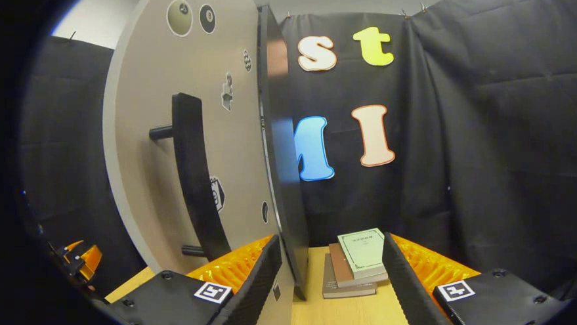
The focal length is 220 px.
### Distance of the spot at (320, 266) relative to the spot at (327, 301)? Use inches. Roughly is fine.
approx 2 in

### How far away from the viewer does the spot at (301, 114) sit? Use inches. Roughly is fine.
9 in.

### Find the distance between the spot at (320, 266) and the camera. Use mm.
About 174 mm from the camera.

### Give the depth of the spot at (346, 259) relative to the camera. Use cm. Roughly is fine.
Roughly 14 cm.

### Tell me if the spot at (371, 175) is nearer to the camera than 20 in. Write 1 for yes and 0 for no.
1

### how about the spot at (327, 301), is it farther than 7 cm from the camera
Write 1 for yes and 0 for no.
1

